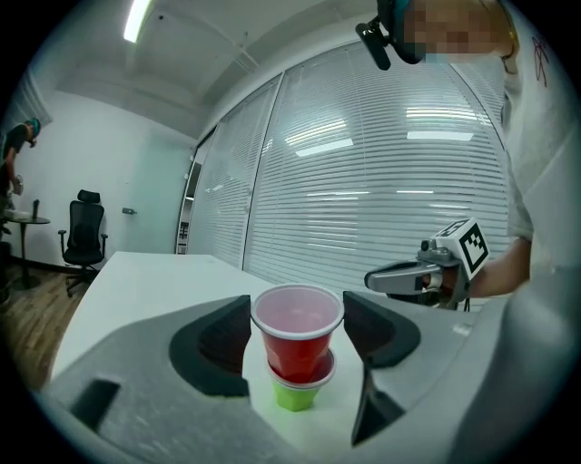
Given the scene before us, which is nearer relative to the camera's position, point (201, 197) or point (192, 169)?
point (201, 197)

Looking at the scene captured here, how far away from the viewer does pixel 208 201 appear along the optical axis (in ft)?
3.495

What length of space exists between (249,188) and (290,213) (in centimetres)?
33.8

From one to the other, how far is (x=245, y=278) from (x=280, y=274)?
163 millimetres

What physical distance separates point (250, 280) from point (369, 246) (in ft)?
1.642

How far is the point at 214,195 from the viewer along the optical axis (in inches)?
39.70

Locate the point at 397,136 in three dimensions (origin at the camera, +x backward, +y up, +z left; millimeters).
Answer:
(-386, 353, -378)

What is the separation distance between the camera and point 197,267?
23.54 inches

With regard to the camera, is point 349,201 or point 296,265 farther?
point 296,265

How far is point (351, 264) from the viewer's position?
44.3cm

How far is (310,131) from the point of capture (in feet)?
1.954

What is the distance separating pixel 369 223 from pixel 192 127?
3.164m

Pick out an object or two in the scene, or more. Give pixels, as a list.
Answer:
- lime-green plastic cup (295, 396)
- white-rimmed red cup (296, 341)

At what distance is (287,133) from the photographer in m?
0.674

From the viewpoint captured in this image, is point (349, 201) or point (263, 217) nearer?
point (349, 201)

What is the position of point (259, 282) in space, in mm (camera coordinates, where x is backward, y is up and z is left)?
(-562, -230, 163)

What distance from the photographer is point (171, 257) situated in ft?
2.076

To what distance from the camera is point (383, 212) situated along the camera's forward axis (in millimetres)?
406
